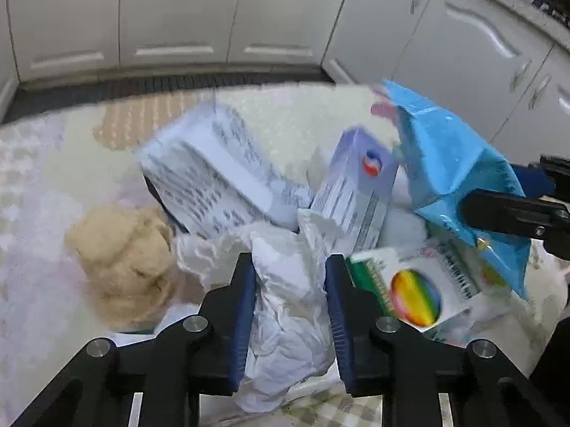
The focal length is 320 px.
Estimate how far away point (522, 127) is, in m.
0.67
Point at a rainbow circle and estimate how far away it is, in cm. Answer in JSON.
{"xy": [420, 291], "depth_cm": 15.2}
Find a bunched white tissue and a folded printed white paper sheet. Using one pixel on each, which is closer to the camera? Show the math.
Bunched white tissue: pixel (289, 317), depth: about 10.9 cm
Folded printed white paper sheet: pixel (216, 176), depth: about 18.5 cm
Compare the depths: 10.9 < 18.5
Closer to the camera: bunched white tissue
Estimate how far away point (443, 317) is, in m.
0.14
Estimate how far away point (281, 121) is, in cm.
32.4
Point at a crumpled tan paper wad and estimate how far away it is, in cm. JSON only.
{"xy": [122, 259], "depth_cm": 14.6}
